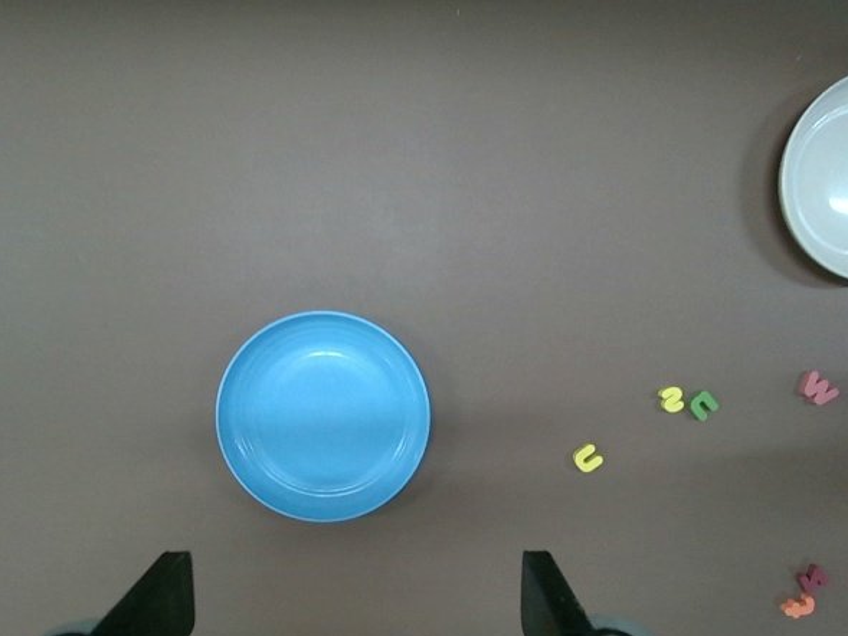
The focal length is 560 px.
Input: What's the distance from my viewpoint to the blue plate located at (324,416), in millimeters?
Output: 532mm.
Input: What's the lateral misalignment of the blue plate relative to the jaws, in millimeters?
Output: Left 57mm.
